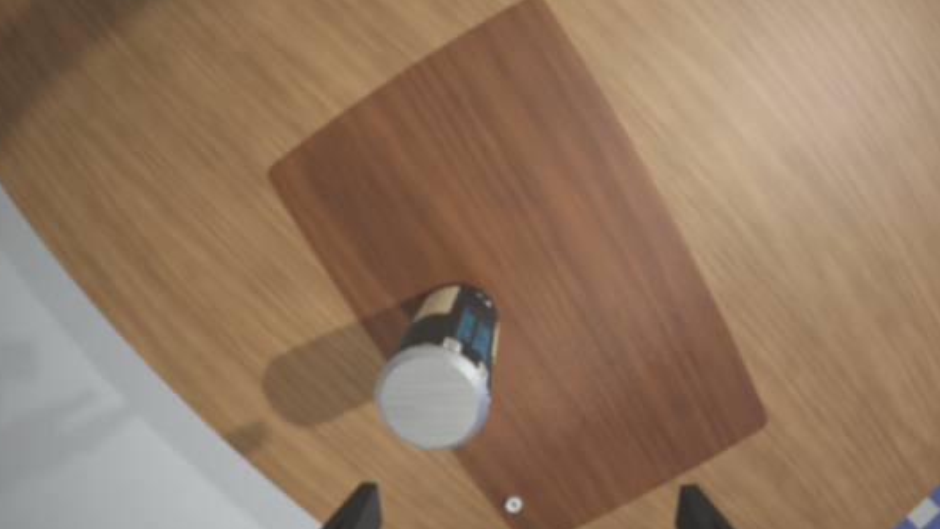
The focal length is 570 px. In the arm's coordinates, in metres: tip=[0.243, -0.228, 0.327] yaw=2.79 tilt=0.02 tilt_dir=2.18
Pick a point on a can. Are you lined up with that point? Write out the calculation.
Can: at (440, 369)
Spot straight below the gripper: (523, 284)
Error right in the picture ≈ -0.037 m
Error up in the picture ≈ -0.006 m
Picture right, in the arm's axes = (cos(yaw), sin(yaw)) = (cos(2.79), sin(2.79)) = (-0.939, 0.344)
Picture up, in the arm's axes = (-sin(yaw), cos(yaw)) = (-0.344, -0.939)
Move = error right × picture right + error up × picture up = -0.037 × (-0.939, 0.344) + (-0.006) × (-0.344, -0.939) = (0.037, -0.007) m
New position = tip + move = (0.243, -0.228) + (0.037, -0.007) = (0.280, -0.235) m
Distance to move = √(0.037² + (-0.007)²) = 0.038 m
Lined up (within 0.02 m)? 0.038 ≥ 0.02, so no
